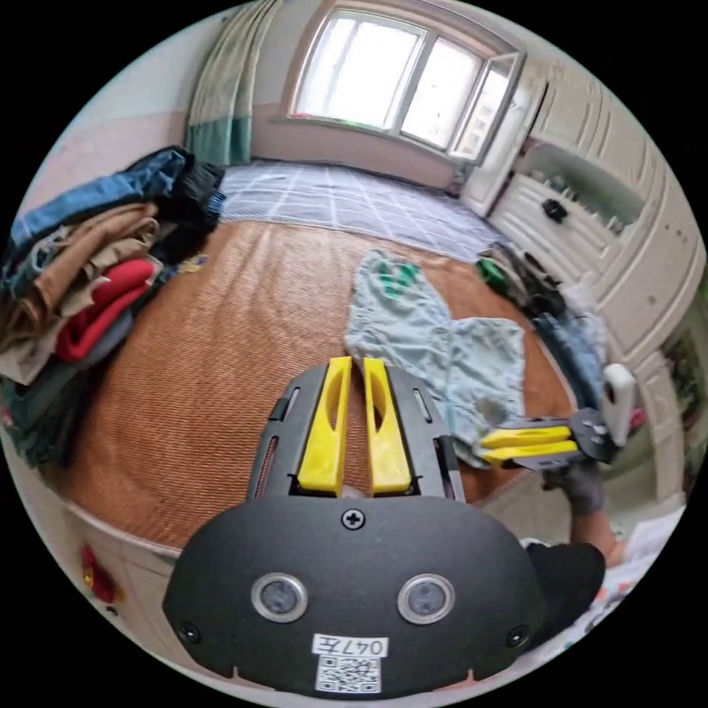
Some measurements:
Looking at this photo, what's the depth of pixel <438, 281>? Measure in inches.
56.2
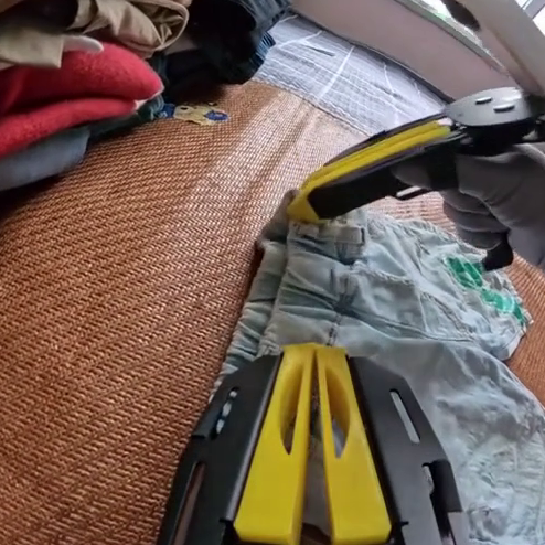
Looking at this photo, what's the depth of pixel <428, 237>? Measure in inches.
44.6
